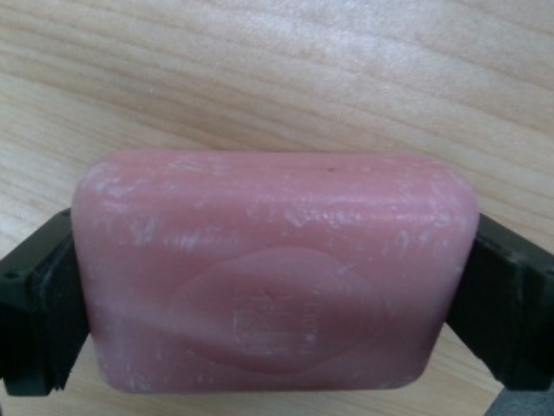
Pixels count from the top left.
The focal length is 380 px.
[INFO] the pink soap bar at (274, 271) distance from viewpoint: 6.7 cm
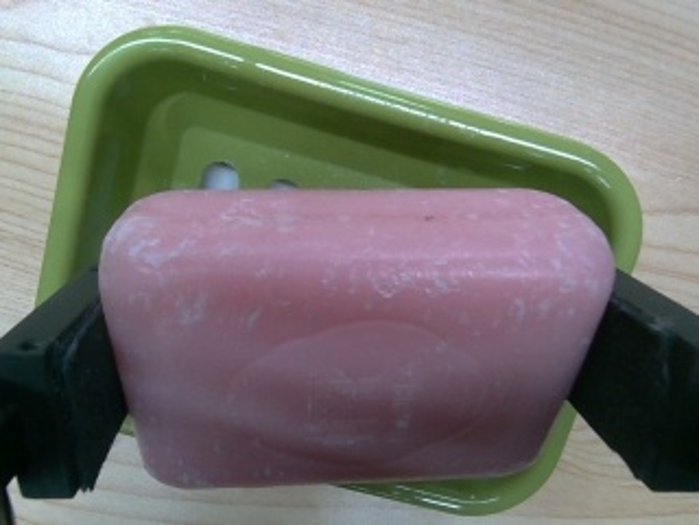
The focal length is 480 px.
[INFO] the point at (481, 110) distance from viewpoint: 13.7 cm
